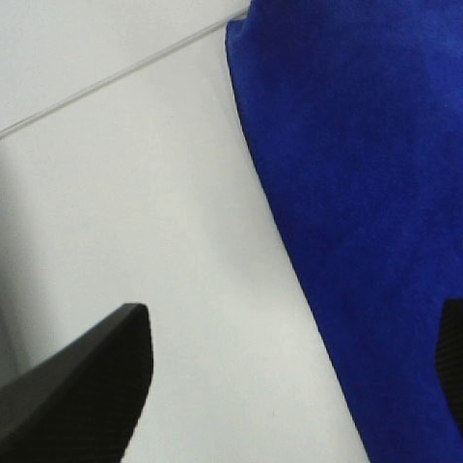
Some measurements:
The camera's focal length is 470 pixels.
Which way is the blue towel near column 424, row 134 from the gripper, left or right? -> right
To line the tool tip up with the blue towel near column 424, row 134, do you move up or down in the image? -> up
Along the approach axis only, how far from the fingertips to the blue towel near column 424, row 134, in cm? -> approximately 16.0 cm
